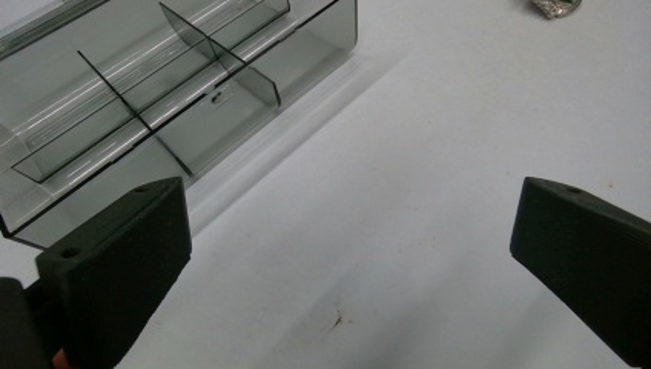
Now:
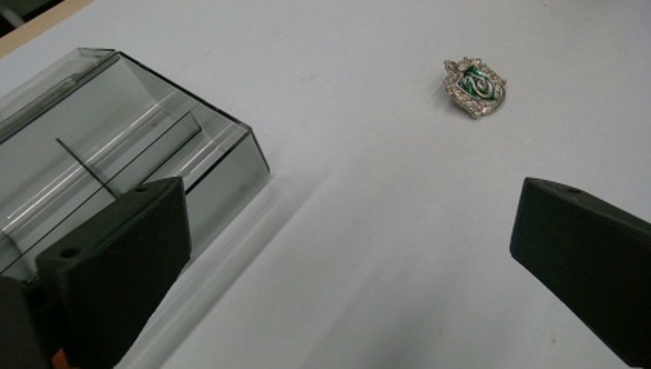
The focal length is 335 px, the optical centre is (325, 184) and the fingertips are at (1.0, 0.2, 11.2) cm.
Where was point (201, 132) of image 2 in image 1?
[286, 15]
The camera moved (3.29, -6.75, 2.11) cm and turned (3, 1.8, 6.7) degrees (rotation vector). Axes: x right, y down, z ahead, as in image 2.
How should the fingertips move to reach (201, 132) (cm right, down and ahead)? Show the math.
In image 1: (286, 15)
Lens distortion: small
Without the rotation = (286, 15) rotated by (-3, -1.8, -6.7) degrees = (258, 42)
Parallax in y = 42 - 132 = -90 px
Pixels from centre = 42 - 184 = -142 px
Depth = (focal length * move down - pixels from centre * move ahead) / parallax = (335 * (-6.75) - (-142) * 2.11) / (-90) = (-2261.25 - (-299.62)) / (-90) = -1961.63 / (-90) = 21.8 cm
Right of the camera = (x - centre x) * depth / focal length = (201 - 325) * 21.8 / 335 = -8.1 cm
Down from the camera = (y - centre y) * depth / focal length = (132 - 184) * 21.8 / 335 = -3.4 cm
Offset = (right, down, depth) - fingertips = (-8.1, -3.4, 21.8) - (1.0, 0.2, 11.2) = (-9.1, -3.6, 10.6) cm
Between the fingers? no
